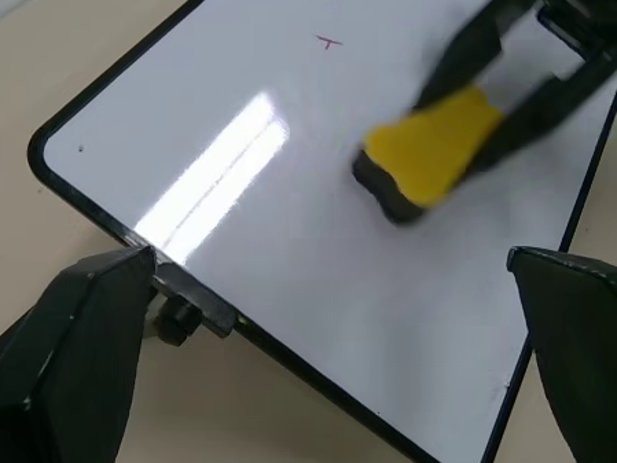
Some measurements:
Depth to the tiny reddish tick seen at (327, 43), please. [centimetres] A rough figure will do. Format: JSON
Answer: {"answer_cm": 23}
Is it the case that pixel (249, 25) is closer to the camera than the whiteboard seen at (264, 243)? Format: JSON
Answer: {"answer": false}
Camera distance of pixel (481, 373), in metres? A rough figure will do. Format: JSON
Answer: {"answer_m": 0.20}
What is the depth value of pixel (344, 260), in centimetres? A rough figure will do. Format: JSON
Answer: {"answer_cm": 19}
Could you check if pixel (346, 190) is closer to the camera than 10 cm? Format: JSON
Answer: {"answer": false}
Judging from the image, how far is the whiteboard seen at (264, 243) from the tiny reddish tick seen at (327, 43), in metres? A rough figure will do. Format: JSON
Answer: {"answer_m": 0.10}
